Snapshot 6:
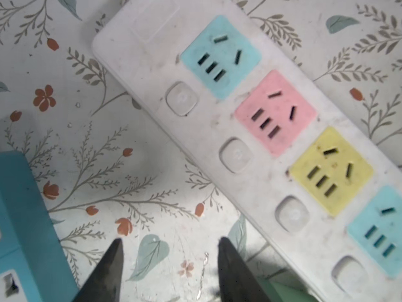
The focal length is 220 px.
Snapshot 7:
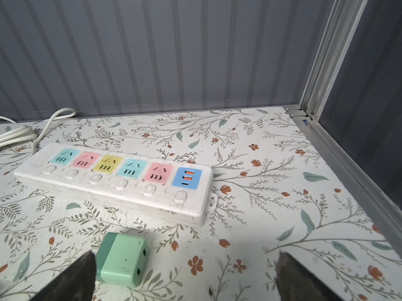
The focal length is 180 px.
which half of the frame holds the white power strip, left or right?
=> left
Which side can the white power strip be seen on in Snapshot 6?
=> right
